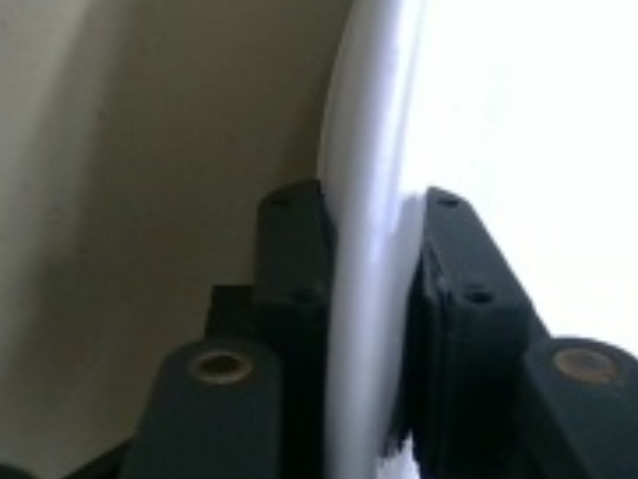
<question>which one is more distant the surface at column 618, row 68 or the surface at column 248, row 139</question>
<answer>surface at column 618, row 68</answer>
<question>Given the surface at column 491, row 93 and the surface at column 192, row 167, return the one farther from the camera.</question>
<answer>surface at column 491, row 93</answer>
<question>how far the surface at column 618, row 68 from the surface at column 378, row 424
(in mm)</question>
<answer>138</answer>
